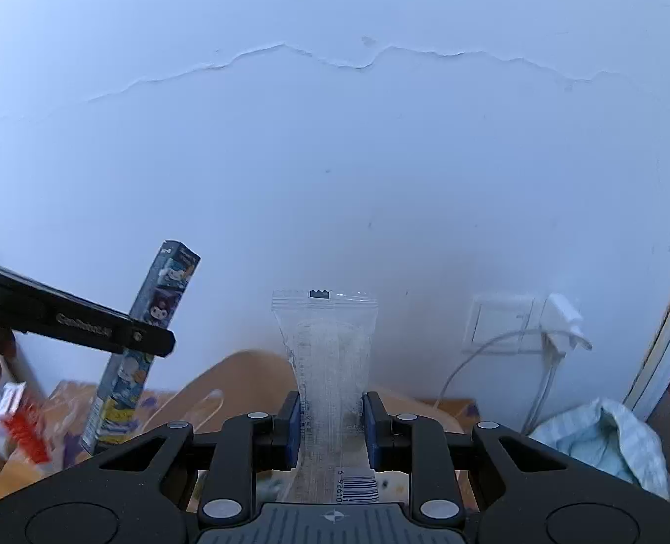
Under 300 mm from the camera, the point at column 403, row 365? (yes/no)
No.
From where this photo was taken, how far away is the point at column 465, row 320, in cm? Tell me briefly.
The depth of the point at column 465, row 320 is 44.4 cm.
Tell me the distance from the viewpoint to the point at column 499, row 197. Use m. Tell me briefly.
The point at column 499, row 197 sits 0.380 m from the camera.
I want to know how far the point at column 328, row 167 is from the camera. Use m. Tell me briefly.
The distance between the lens and the point at column 328, row 167 is 0.377 m.
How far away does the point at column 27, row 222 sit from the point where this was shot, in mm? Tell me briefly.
The camera sees the point at column 27, row 222 at a depth of 400 mm.
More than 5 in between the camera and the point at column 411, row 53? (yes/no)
Yes.
